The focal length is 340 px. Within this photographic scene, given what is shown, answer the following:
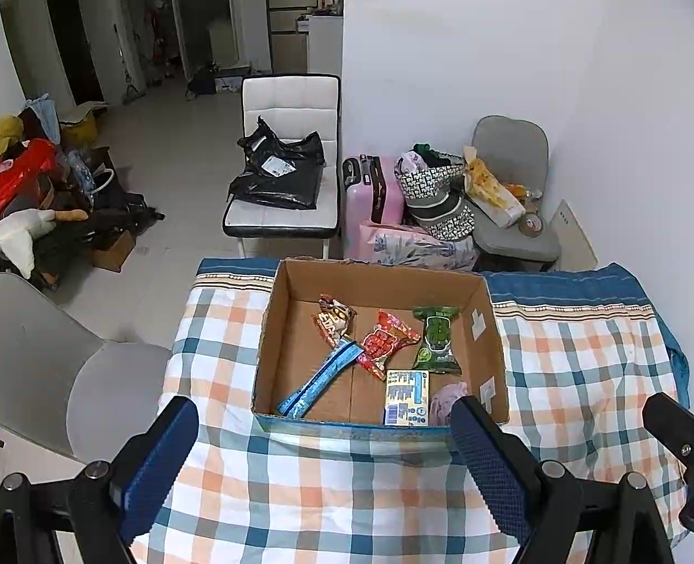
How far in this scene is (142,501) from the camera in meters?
0.060

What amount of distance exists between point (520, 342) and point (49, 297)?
221.5 cm

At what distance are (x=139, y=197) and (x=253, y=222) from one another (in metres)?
0.974

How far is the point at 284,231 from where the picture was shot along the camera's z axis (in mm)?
1184

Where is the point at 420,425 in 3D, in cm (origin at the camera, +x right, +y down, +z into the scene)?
(10.3, 19.3, 42.2)

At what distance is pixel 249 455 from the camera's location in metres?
0.409

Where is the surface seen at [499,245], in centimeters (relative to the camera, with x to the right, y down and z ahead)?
(58.9, -14.6, 120.1)

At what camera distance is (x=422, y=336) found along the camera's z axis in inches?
22.50

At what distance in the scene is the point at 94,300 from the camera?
1.414 m

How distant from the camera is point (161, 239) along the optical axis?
66.97 inches

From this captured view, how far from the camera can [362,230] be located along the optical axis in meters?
1.269

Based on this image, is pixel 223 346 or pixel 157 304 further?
pixel 157 304

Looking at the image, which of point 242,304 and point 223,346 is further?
point 242,304

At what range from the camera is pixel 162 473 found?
0.074 metres

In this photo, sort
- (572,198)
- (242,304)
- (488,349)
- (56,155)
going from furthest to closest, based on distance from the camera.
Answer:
(56,155), (572,198), (242,304), (488,349)

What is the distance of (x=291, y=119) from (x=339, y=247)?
2.138 feet

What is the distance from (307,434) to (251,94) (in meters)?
1.266

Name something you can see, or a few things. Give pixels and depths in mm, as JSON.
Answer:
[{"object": "pink suitcase", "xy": [375, 187], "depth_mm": 1243}, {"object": "green pack", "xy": [438, 339], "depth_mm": 515}, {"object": "grey chair", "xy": [44, 363], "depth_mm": 624}, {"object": "blue strip pack", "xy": [320, 380], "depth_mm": 475}, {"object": "open cardboard box", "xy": [487, 314], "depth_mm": 501}, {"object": "brown-and-red snack pack", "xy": [333, 317], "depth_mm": 517}]
